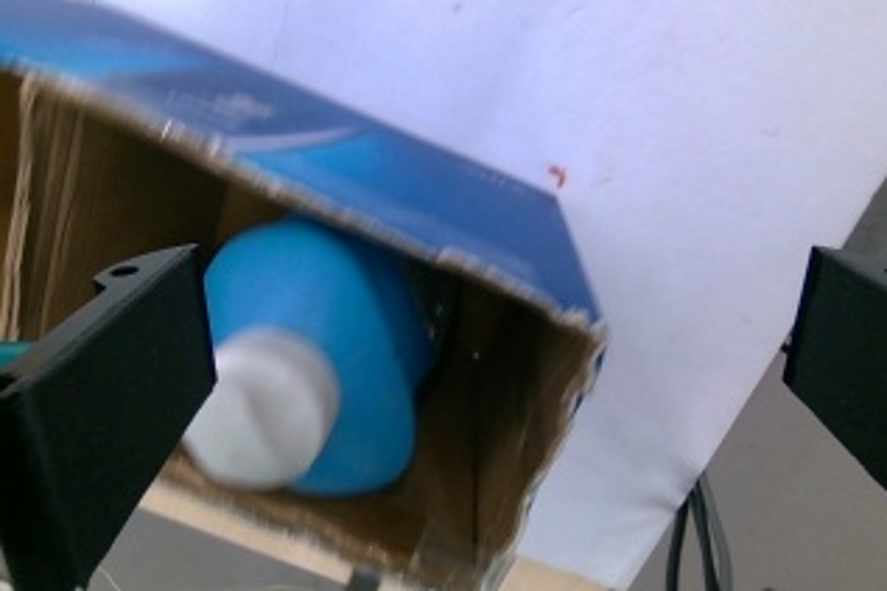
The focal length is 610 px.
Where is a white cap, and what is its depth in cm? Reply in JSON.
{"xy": [258, 432], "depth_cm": 12.8}
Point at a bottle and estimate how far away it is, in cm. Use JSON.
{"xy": [328, 317], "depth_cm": 14.7}
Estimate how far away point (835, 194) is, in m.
0.296
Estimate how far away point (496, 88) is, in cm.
29.3
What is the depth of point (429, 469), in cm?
22.3
